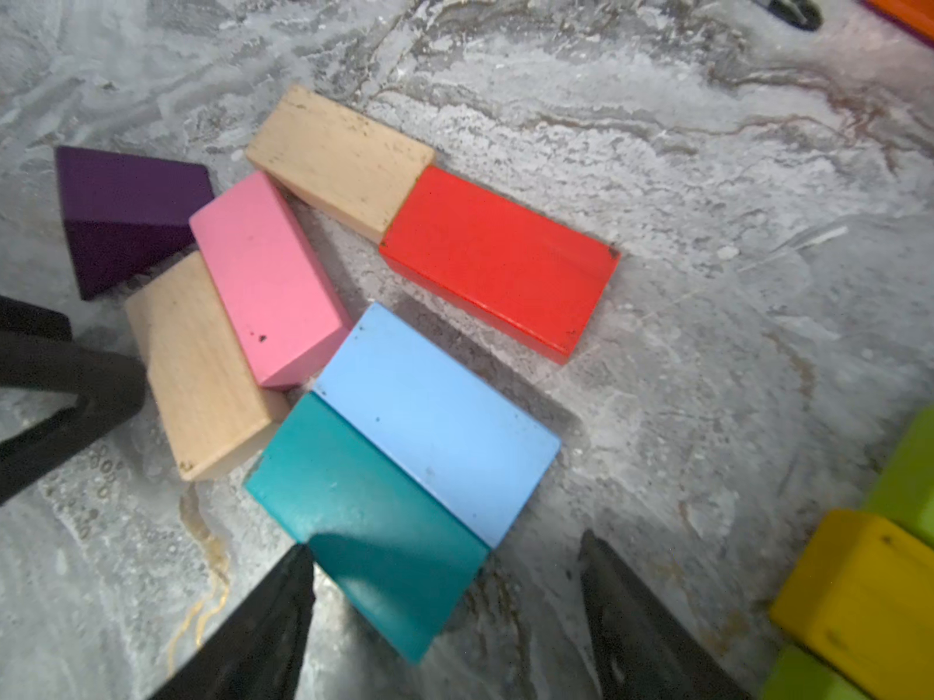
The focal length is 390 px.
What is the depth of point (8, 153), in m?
0.159
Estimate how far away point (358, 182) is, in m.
0.115
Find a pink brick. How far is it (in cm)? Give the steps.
Pixel: (290, 322)
Edge pixels: (224, 305), (317, 257)
Span in pixels = √((317 - 224)² + (305 - 257)²) = 105 px
Real span ≈ 2.9 cm
Depth = focal length · real span / span in pixels = 390 · 2.9 / 105 = 10.8 cm
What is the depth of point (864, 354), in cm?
9.8
